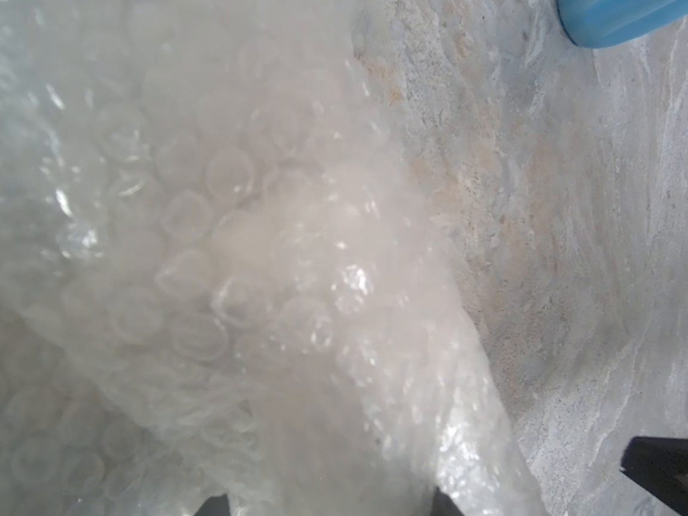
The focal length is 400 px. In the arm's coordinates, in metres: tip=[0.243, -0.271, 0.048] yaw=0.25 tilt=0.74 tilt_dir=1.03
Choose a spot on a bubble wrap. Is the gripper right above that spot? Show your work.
Bubble wrap: at (92, 326)
Where the gripper would land: (271, 448)
Error right in the picture ≈ -0.049 m
Error up in the picture ≈ 0.038 m
Picture right, in the arm's axes = (cos(yaw), sin(yaw)) = (cos(0.25), sin(0.25)) = (0.969, 0.247)
Picture up, in the arm's axes = (-sin(yaw), cos(yaw)) = (-0.247, 0.969)
Move = error right × picture right + error up × picture up = -0.049 × (0.969, 0.247) + 0.038 × (-0.247, 0.969) = (-0.057, 0.025) m
Target = tip + move = (0.243, -0.271) + (-0.057, 0.025) = (0.186, -0.246) m
Distance to move = √((-0.057)² + 0.025²) = 0.062 m
Lined up (within 0.02 m)? 0.062 ≥ 0.02, so no
